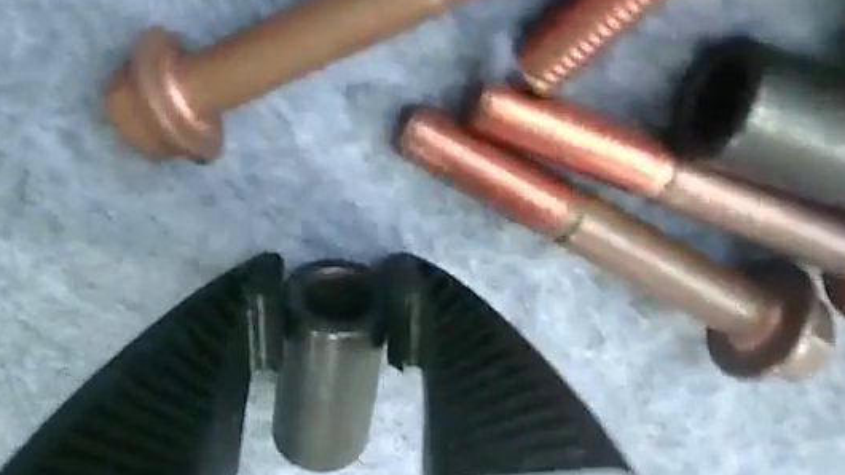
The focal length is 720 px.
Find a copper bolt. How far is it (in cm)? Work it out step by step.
Position in the image: (769, 322)
Opposite edges: (458, 187), (831, 350)
Apparent size = sqrt((831 - 458)**2 + (350 - 187)**2) = 407 px
Real size ~ 6.8 cm
Depth = focal length * real size / apparent size = 720 * 6.8 / 407 = 12.0 cm
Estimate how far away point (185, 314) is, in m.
0.107
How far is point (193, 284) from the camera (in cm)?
13.3
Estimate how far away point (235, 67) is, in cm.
10.5
